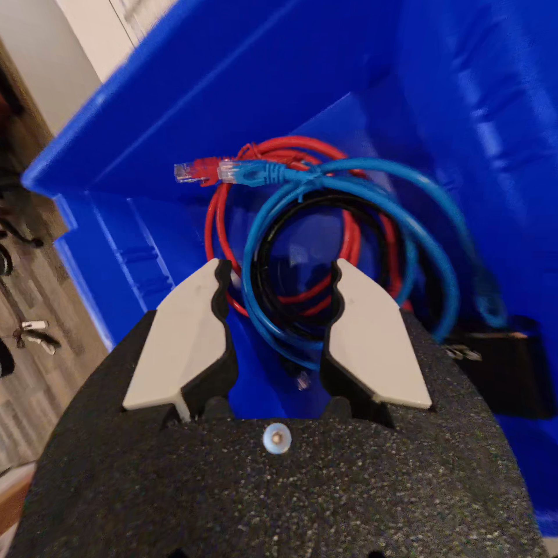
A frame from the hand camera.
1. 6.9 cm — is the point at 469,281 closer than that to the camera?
No.
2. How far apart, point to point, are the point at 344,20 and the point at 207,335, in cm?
Roughly 15.1 cm.
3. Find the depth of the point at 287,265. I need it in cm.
Roughly 19.3 cm.
